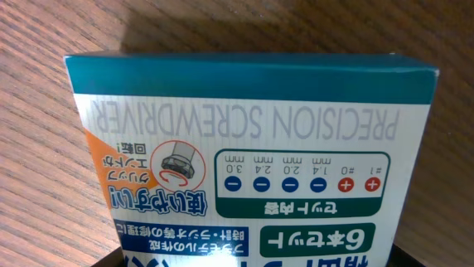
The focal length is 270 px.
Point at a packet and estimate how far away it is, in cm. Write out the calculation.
Location: (254, 146)
Endpoints: (98, 175), (409, 177)
Apparent span = sqrt((409 - 98)**2 + (177 - 175)**2) = 311 px
True span ~ 7.0 cm
Distance = focal length * true span / apparent span = 270 * 7.0 / 311 = 6.1 cm
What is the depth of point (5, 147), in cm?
8.5
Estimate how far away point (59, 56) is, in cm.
7.4
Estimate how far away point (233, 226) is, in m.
0.063
